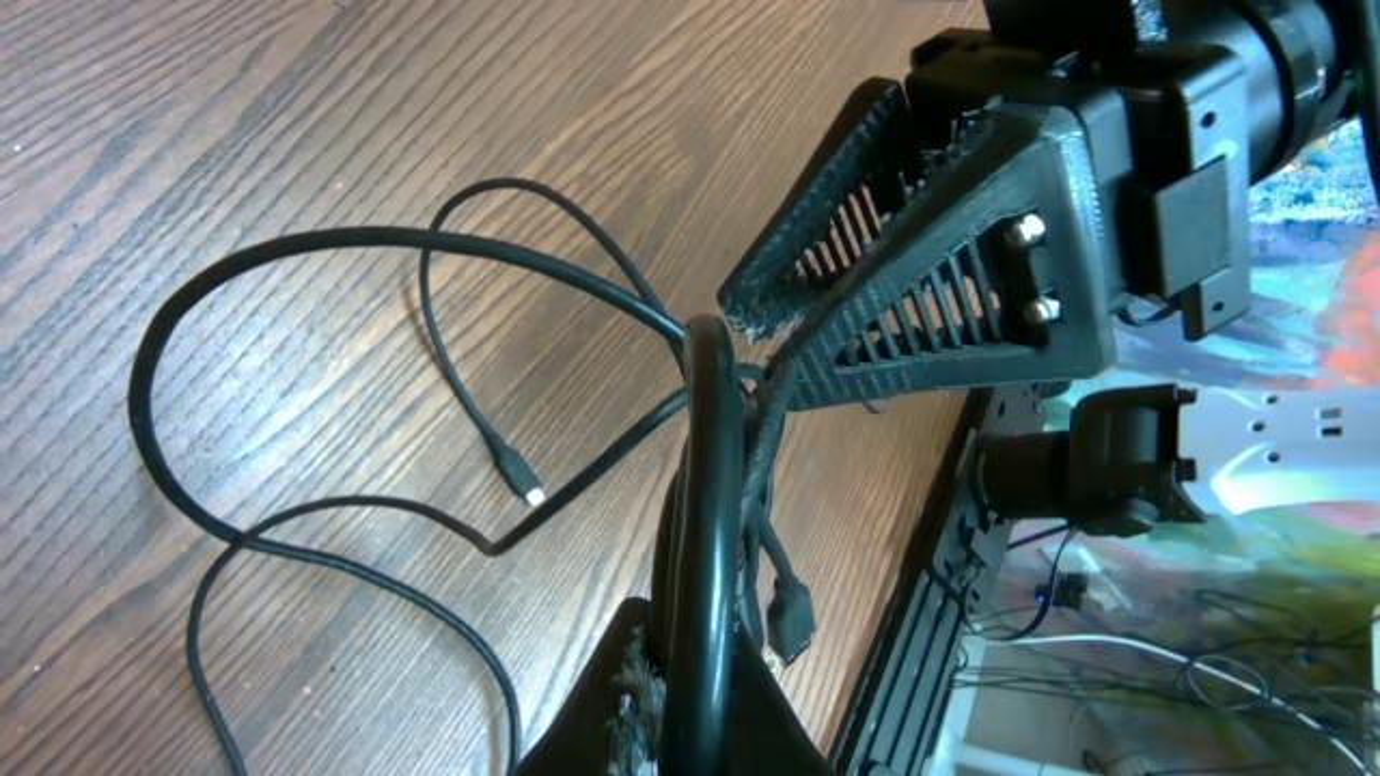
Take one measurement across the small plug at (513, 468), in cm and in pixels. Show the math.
Actual span ≈ 3.9 cm
Edges: (493, 444), (541, 503)
Apparent span = √((541 − 493)² + (503 − 444)²) = 76 px
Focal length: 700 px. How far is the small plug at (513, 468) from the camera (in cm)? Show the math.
Depth = focal length × actual span ÷ apparent span = 700 × 3.9 ÷ 76 = 35.9 cm
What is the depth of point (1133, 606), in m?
1.609
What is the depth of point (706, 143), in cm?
46.6
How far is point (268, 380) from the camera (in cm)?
30.0
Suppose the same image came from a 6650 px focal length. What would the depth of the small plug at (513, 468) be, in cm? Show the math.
Depth = focal length × actual span ÷ apparent span = 6650 × 3.9 ÷ 76 = 341.2 cm
